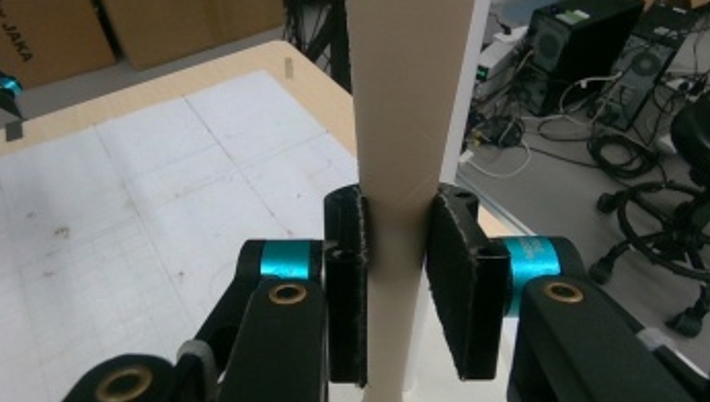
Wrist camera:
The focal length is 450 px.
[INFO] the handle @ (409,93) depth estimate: 7.4 centimetres.
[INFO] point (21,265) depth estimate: 46.0 centimetres.
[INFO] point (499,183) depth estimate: 149.3 centimetres.
